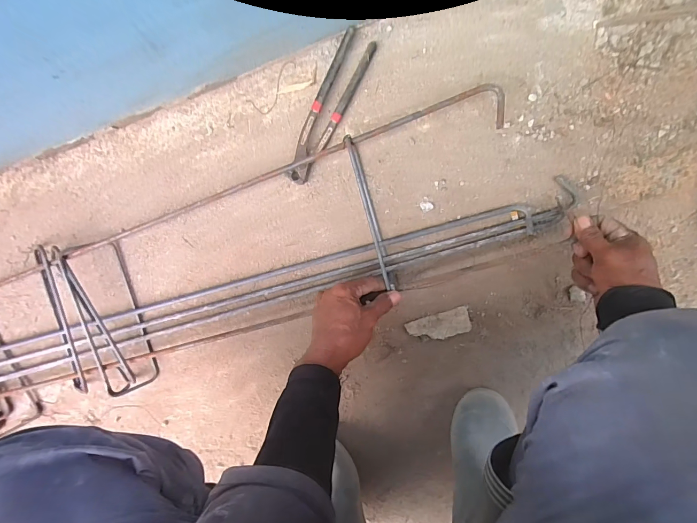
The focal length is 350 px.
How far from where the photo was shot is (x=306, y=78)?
1.662 feet

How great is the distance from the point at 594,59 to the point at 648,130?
0.416ft

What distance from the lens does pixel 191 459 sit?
36.8cm

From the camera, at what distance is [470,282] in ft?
1.799

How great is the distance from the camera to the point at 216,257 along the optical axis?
21.78 inches

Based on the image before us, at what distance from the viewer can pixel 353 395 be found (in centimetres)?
57.3

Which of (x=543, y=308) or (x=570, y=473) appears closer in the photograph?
(x=570, y=473)

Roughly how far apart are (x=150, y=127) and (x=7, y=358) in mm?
455

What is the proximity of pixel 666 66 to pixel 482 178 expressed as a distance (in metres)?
0.278

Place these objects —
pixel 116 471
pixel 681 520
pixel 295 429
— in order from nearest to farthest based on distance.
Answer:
1. pixel 681 520
2. pixel 116 471
3. pixel 295 429

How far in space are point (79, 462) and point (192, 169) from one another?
1.280ft

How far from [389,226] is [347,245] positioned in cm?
7.1

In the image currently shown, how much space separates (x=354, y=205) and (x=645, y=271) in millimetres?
358

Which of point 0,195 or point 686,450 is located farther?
point 0,195

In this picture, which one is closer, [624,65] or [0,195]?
[624,65]

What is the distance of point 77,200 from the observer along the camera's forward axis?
54.6cm

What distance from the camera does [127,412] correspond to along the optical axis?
1.971 feet

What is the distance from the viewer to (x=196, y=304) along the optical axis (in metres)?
0.564

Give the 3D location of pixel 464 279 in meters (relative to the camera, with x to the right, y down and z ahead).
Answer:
(0.180, 0.028, 0.548)

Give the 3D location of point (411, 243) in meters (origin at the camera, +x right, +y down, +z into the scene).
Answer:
(0.097, -0.027, 0.541)

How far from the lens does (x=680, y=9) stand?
1.520ft

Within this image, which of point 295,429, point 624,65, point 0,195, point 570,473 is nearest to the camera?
point 570,473

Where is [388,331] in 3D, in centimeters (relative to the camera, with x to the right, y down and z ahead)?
(6.3, 11.1, 56.0)
